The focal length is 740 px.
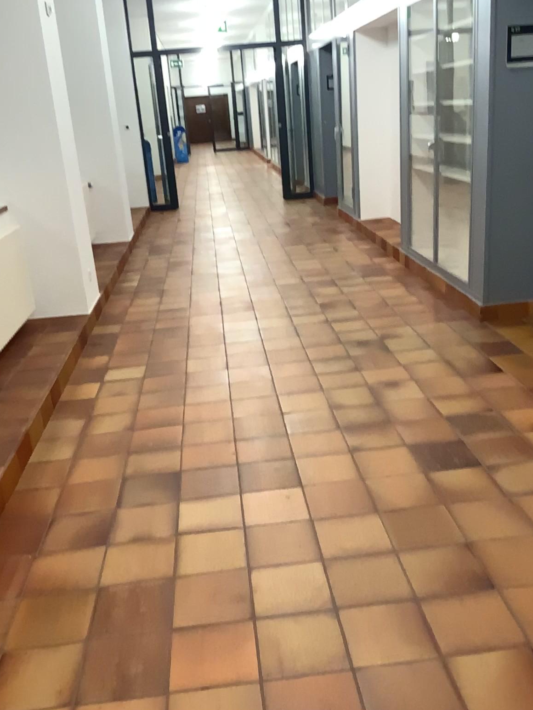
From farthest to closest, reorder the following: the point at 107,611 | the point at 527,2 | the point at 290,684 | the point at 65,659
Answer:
the point at 527,2
the point at 107,611
the point at 65,659
the point at 290,684

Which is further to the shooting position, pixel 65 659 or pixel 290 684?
pixel 65 659

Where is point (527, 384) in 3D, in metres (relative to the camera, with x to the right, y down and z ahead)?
(1.35, 0.15, 3.79)

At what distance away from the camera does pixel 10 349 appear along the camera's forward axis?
14.7 ft

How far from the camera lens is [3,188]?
482 centimetres

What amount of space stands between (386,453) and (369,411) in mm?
461

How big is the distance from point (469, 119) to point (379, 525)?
10.5 feet

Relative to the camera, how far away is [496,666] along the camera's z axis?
1947mm

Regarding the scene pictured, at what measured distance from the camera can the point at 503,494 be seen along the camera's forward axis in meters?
2.77

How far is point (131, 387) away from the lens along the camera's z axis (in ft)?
13.7

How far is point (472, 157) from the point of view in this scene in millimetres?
4748

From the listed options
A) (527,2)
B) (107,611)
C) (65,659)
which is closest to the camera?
(65,659)

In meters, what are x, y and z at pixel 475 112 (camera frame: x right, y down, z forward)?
(1.32, -1.53, 4.63)

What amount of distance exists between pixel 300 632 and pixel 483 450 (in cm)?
135

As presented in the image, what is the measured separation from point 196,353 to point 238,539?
2172 millimetres

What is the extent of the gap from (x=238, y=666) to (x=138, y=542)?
754mm

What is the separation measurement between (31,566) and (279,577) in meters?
0.87

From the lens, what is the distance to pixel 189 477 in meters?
3.11

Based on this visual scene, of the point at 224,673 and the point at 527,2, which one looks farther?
the point at 527,2

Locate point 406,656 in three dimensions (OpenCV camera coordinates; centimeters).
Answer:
(38, 83, 201)

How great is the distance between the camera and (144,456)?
3334mm

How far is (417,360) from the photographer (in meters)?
4.24
